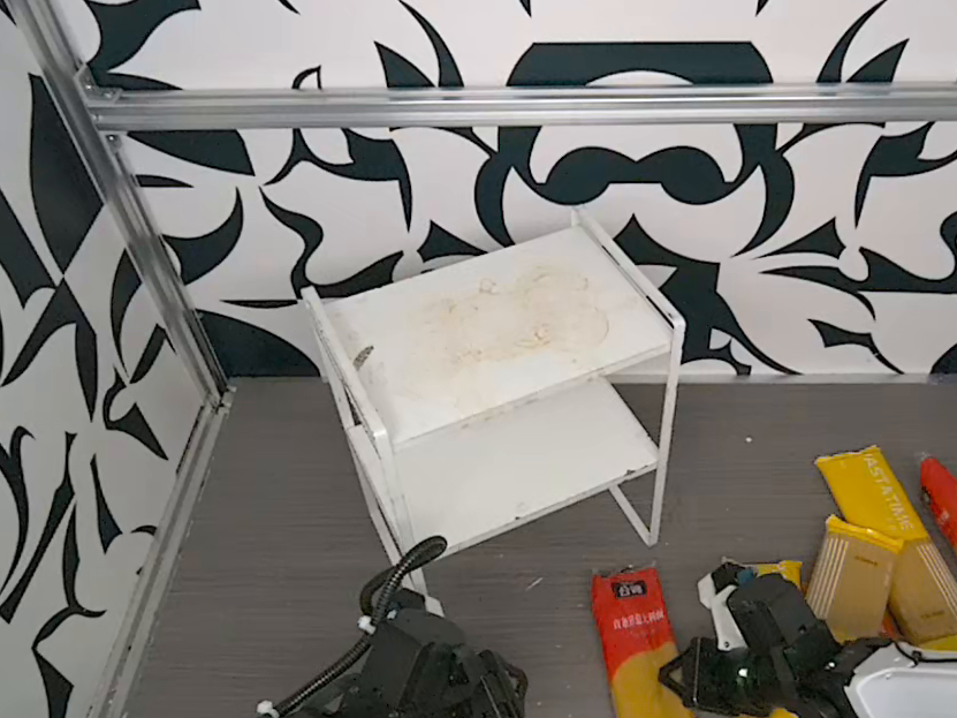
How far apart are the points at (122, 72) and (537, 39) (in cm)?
44.9
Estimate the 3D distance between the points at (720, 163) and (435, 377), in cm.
48.2
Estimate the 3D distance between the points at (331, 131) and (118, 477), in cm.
47.1
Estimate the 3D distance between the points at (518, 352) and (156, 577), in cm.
61.3
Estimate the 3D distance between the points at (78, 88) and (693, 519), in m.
0.838
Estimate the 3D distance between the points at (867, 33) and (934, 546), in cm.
57.8
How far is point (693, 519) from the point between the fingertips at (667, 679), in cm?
23.8
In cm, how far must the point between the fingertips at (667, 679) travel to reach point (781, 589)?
23.8
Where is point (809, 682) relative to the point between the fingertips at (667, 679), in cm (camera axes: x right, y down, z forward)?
9.5, -5.1, -22.5
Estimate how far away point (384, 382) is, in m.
0.777
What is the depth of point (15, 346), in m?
0.867
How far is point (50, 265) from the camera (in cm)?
92.2
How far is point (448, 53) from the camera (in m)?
0.932
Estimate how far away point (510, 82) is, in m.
0.959
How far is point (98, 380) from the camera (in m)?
1.014
